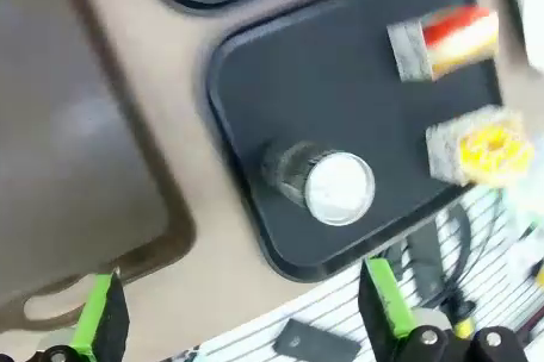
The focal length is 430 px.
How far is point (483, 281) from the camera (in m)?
0.734
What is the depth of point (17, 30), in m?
0.323
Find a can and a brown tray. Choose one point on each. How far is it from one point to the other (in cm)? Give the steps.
Can: pixel (332, 182), depth ≈ 29.3 cm
Brown tray: pixel (11, 176), depth ≈ 34.4 cm
Gap across the image ≈ 26.2 cm
Depth gap = 34.4 - 29.3 = 5.1 cm
Total distance = √(gap across the image² + depth gap²) = √(26.2² + 5.1²) = 26.7 cm
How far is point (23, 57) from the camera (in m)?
0.329
